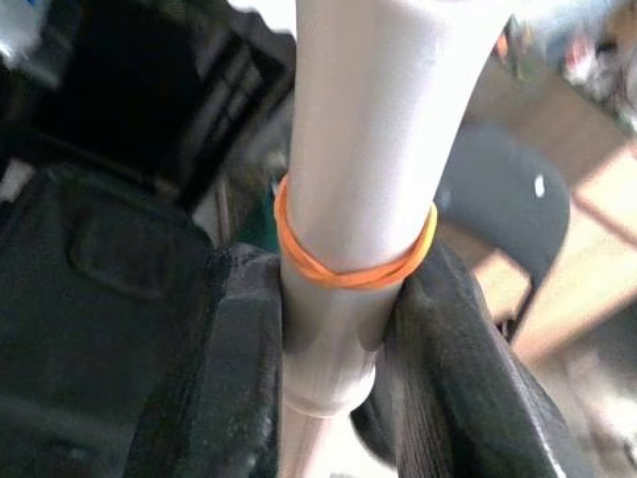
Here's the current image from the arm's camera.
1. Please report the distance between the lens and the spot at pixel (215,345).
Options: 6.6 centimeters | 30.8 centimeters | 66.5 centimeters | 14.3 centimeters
6.6 centimeters
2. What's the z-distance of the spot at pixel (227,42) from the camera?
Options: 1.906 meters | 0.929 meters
0.929 meters
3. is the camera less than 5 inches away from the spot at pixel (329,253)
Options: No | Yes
Yes
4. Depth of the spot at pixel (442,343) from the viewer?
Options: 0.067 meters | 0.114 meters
0.067 meters
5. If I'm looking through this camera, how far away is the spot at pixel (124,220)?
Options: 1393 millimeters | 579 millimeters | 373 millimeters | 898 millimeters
898 millimeters
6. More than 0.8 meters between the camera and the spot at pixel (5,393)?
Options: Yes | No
No
